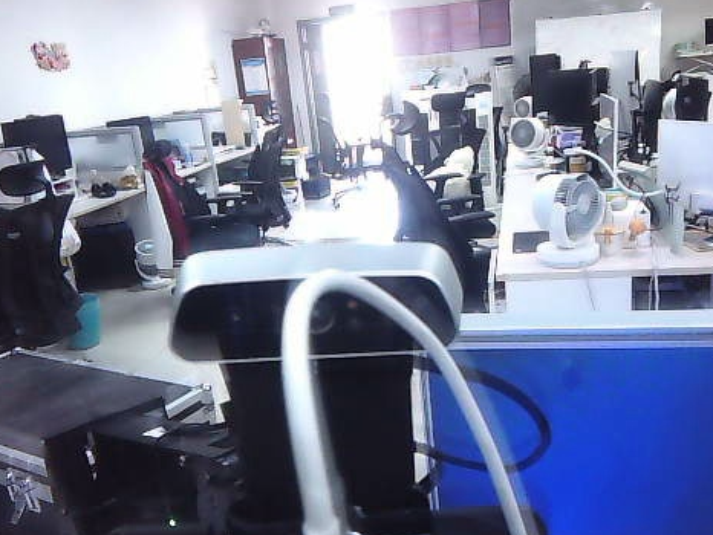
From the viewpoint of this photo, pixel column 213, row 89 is 5.45 metres away.
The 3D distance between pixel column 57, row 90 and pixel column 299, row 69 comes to 1.82 metres.
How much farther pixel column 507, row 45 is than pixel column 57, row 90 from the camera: 0.72 metres.
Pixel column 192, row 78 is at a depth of 5.36 metres.
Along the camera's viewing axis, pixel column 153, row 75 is 5.15 metres out.
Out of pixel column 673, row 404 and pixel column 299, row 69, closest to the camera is pixel column 673, row 404.
